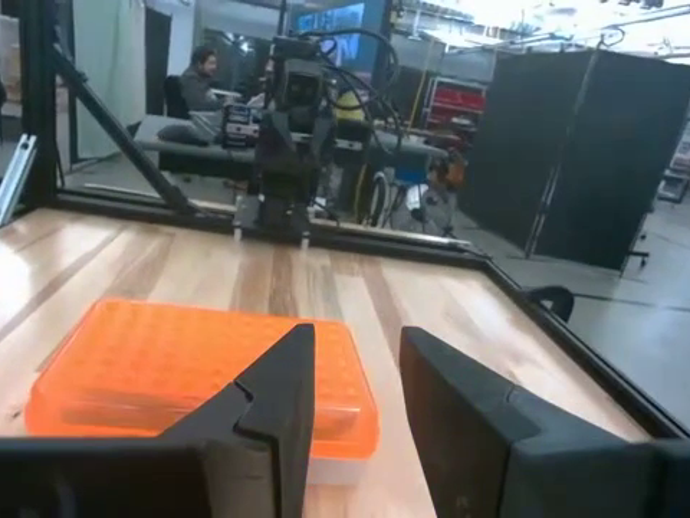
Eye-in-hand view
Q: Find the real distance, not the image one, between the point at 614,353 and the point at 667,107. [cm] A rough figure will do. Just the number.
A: 217
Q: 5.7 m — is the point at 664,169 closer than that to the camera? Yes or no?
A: yes
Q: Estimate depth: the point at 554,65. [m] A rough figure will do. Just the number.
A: 3.98
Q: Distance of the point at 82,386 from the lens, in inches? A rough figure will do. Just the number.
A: 10
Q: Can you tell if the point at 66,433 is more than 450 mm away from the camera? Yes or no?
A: no
